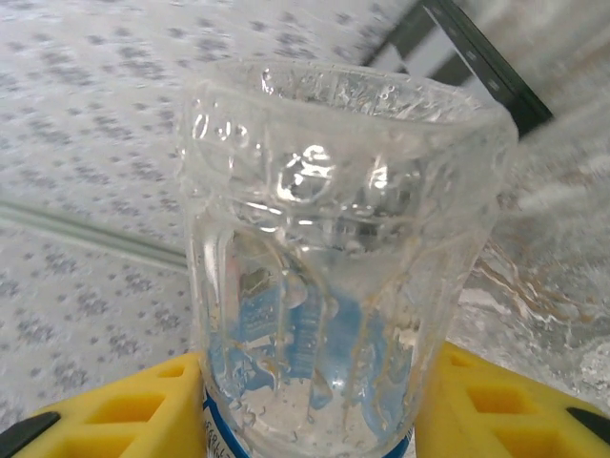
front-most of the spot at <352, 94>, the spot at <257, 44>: The spot at <352, 94>
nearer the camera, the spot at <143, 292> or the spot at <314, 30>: The spot at <314, 30>
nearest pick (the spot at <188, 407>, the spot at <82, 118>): The spot at <188, 407>
